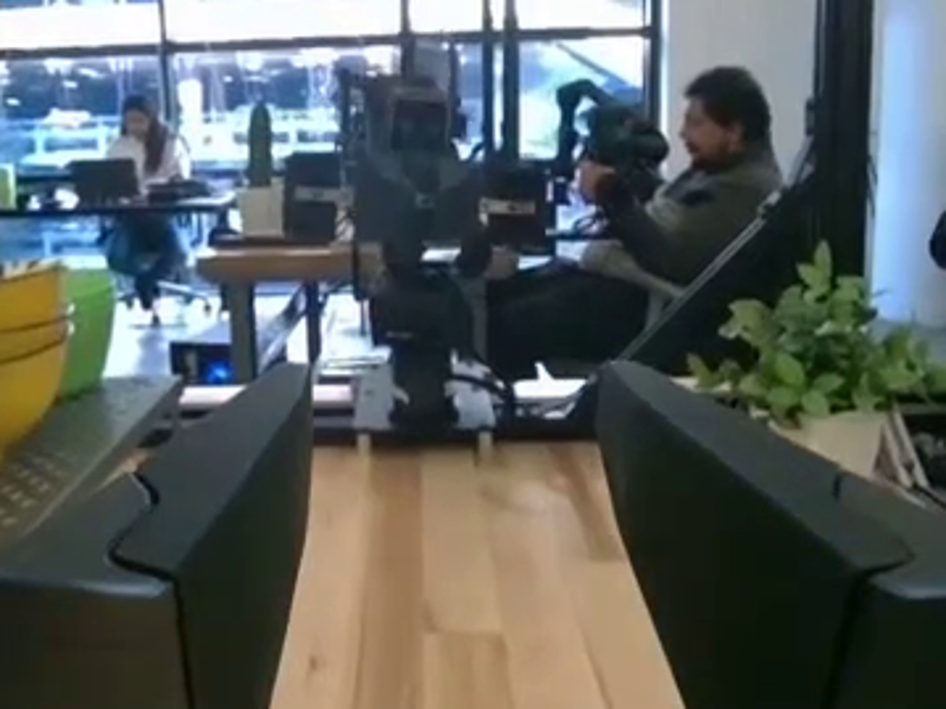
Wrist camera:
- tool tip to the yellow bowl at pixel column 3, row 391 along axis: 21.0 cm
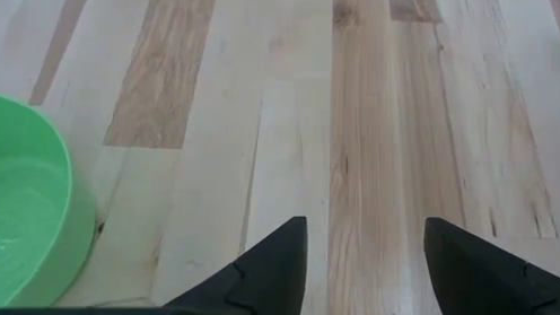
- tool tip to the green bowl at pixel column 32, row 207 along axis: 7.7 cm
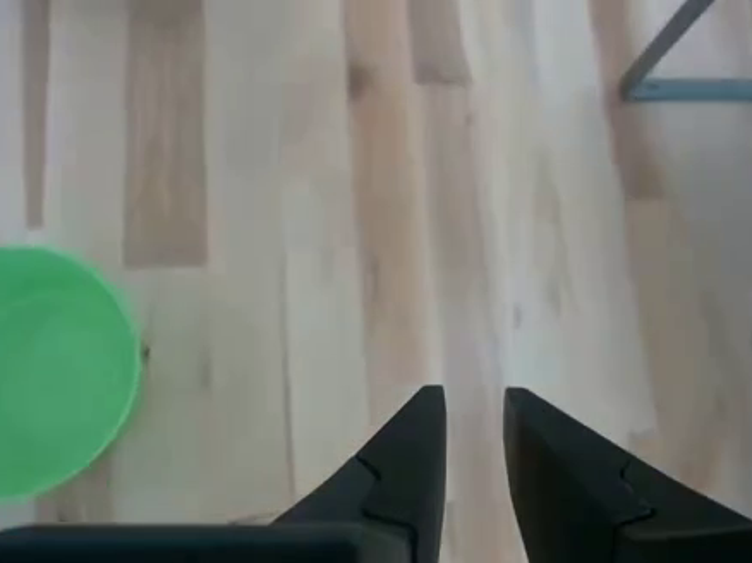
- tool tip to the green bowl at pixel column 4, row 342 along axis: 17.3 cm
